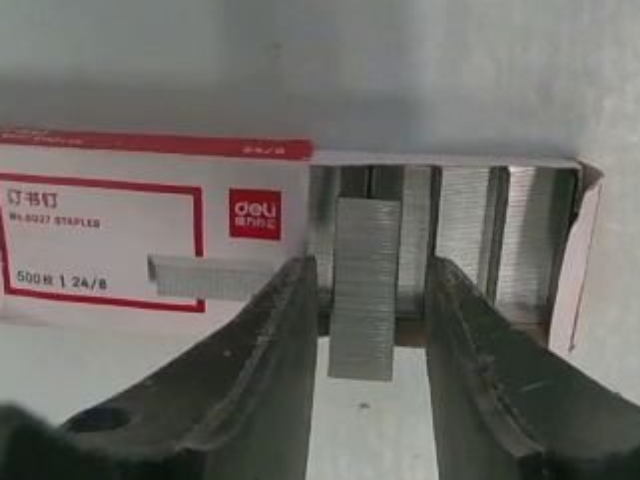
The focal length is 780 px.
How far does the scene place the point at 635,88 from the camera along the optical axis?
0.468 feet

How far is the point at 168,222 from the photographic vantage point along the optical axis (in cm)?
15.3

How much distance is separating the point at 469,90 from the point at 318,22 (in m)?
0.031

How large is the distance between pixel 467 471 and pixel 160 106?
0.330 ft

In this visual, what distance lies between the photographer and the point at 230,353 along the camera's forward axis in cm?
9.9

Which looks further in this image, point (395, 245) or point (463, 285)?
point (395, 245)

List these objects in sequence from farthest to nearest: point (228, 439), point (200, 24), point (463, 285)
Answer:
1. point (200, 24)
2. point (463, 285)
3. point (228, 439)

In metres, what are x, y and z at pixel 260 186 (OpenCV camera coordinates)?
(-0.011, -0.010, 0.148)

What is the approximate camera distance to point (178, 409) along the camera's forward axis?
82 mm

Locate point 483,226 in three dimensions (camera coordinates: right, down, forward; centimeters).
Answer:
(3.3, -0.3, 15.4)

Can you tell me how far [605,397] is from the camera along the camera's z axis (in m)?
0.082

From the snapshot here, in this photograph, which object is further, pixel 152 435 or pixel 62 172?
pixel 62 172

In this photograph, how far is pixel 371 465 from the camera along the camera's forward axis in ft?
0.599

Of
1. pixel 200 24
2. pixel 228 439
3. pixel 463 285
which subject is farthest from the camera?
pixel 200 24

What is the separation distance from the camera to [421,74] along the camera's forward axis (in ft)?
0.480

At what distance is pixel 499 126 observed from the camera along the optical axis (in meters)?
0.148

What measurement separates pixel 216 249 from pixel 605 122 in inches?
3.12

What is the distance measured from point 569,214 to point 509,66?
0.103 feet

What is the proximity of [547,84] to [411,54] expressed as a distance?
26mm

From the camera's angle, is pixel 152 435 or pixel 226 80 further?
pixel 226 80

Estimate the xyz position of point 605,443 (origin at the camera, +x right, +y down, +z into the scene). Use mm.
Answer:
(25, 18, 68)

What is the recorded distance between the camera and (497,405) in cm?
8.0

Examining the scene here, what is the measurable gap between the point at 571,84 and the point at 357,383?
79 mm
